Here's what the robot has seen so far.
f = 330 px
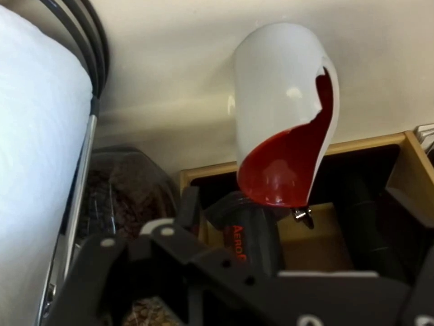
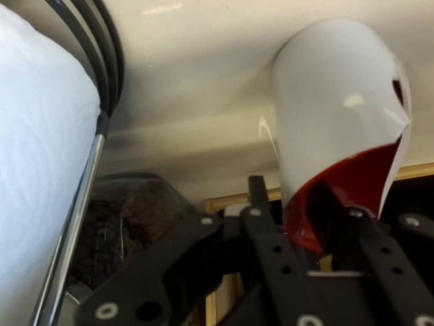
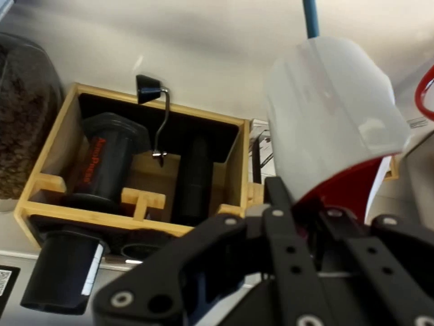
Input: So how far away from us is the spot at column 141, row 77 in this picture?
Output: 42.7 centimeters
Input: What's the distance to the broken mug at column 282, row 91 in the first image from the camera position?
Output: 19.3 centimeters
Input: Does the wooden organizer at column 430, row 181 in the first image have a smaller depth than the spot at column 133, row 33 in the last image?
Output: yep
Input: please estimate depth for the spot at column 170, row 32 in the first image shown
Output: 24.0 centimeters
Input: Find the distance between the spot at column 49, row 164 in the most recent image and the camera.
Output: 41.2 centimeters
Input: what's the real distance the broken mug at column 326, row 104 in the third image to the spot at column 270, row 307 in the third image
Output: 9.5 centimeters
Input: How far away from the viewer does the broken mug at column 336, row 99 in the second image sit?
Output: 14.8 centimeters
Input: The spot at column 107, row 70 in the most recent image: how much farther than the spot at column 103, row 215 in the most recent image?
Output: 6.3 centimeters
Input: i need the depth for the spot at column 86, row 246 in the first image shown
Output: 10.6 centimeters
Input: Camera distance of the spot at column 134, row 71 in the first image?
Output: 26.5 centimeters
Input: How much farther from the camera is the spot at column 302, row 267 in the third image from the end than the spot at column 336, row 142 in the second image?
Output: 25.3 centimeters
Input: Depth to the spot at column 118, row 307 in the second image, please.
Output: 8.1 centimeters
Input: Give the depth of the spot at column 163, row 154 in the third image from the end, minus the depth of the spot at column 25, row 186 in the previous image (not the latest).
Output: 23.3 centimeters
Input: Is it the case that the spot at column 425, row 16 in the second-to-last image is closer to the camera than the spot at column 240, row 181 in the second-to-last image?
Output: yep
